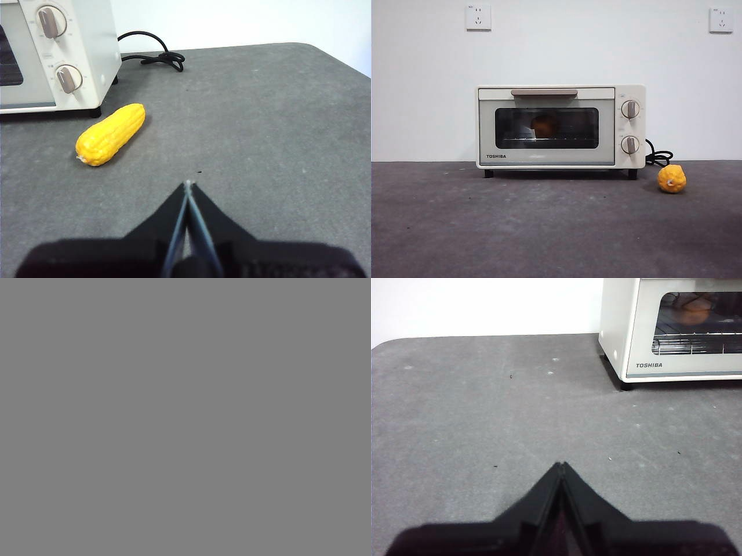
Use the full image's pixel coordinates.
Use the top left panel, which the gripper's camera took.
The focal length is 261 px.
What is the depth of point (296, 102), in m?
0.455
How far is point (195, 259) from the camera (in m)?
0.103
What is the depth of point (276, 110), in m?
0.434
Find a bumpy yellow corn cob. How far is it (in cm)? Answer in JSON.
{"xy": [110, 133], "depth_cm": 32.8}
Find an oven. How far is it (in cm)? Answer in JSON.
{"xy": [58, 52], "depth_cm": 35.0}
